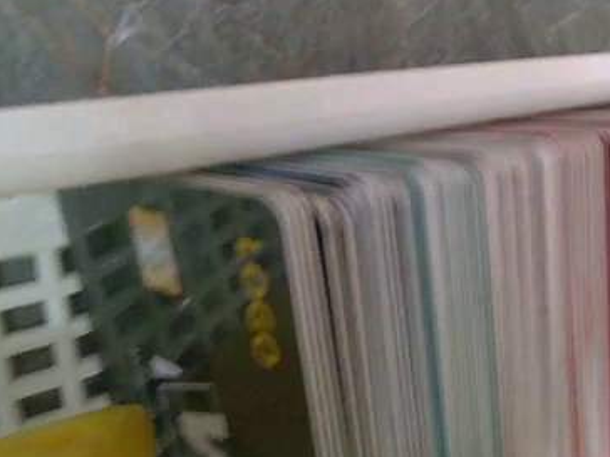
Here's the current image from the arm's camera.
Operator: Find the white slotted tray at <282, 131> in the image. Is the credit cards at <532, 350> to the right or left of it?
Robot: right
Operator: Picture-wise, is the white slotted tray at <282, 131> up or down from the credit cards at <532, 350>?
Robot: up
